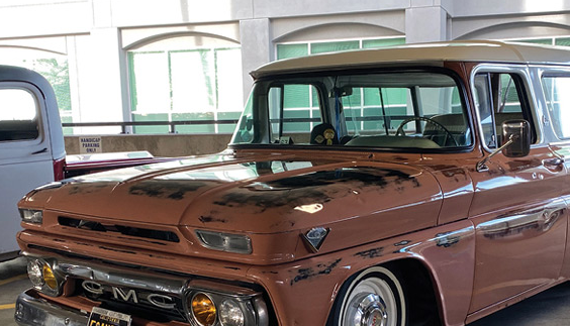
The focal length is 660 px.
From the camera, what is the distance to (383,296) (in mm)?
3519

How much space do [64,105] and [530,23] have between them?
1381cm

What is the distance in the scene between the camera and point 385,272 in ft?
11.2

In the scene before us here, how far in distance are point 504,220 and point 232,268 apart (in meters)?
1.90

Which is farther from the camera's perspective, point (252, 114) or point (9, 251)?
point (9, 251)

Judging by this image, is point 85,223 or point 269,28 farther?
point 269,28

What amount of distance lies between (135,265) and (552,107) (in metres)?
3.08

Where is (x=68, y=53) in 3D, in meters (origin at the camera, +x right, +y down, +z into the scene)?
(-6.48, -3.27, 20.54)

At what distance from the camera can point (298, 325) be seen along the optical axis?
2900 mm

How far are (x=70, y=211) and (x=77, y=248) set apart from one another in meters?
0.20

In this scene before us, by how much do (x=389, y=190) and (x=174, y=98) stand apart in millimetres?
16888

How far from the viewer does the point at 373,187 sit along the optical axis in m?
3.30

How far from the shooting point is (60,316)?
3528mm

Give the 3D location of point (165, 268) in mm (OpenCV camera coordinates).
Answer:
(-552, 494, 3106)

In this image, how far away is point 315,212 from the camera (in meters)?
2.93

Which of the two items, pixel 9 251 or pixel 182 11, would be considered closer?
pixel 9 251

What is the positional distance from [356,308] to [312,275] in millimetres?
539

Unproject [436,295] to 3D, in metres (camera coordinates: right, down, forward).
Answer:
(0.84, 0.73, 3.57)

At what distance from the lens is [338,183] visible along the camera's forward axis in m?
3.29

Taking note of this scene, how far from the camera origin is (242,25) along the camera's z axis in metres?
18.3

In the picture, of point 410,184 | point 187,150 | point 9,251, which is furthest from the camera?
point 187,150

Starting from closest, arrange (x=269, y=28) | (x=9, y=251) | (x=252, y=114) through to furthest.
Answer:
(x=252, y=114), (x=9, y=251), (x=269, y=28)

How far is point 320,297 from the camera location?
298cm
